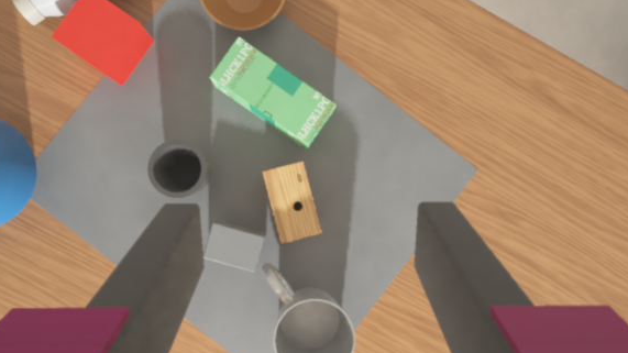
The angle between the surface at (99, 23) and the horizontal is 0°.
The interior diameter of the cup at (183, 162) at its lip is 4 centimeters.
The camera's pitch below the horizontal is 86°.
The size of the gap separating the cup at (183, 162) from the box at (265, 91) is 6 centimeters.
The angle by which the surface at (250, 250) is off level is 0°.
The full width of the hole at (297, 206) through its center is 1 centimeter.
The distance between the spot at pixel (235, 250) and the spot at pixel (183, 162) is 11 centimeters.
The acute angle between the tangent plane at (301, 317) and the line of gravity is 90°.
